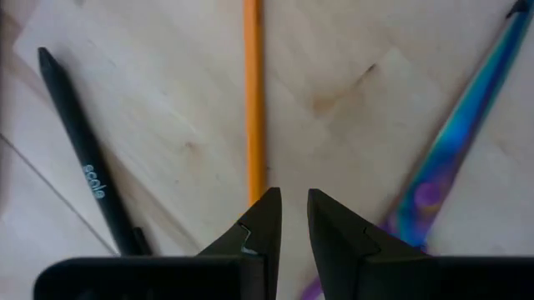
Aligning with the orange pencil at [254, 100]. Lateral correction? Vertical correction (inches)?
0.7 to the left; 1.4 up

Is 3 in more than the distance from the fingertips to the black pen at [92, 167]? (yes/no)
no

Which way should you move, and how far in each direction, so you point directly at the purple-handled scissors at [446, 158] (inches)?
2.5 to the right; 0.6 up

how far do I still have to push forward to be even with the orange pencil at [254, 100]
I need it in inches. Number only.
1.1

